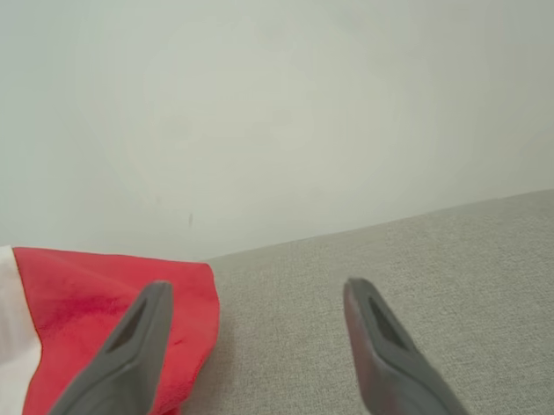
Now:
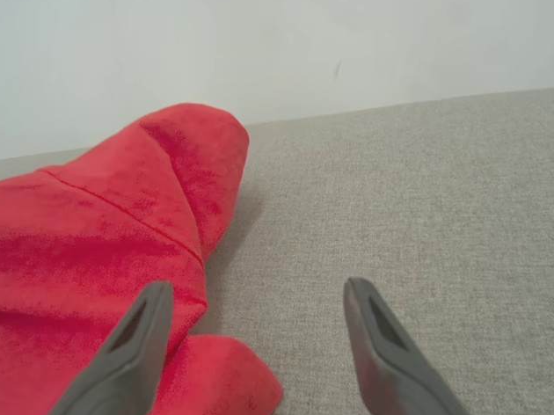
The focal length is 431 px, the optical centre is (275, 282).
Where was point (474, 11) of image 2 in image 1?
[290, 171]
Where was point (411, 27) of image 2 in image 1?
[243, 185]
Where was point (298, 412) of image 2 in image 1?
out of view
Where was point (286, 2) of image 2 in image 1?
[133, 171]
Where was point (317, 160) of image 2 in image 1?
hidden
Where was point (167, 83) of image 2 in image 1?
[31, 243]
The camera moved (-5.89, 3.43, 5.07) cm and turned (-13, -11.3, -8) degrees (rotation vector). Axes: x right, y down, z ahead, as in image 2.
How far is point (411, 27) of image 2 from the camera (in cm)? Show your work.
Same point in image 1: (243, 185)
Lens distortion: small
Without the rotation = (243, 185) rotated by (13, 11.3, 8) degrees = (352, 76)
Disparity in x = 352 - 411 = -59 px
Pixels from centre = 352 - 275 = 77 px
Depth = (focal length * move right - pixels from centre * move ahead) / disparity = (431 * (-5.89) - 77 * 5.07) / (-59) = (-2538.59 - 390.39) / (-59) = -2928.98 / (-59) = 49.6 cm
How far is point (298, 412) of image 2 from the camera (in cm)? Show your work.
Same point in image 1: out of view, so can't triangulate
Depth by eye: about 16.3 cm
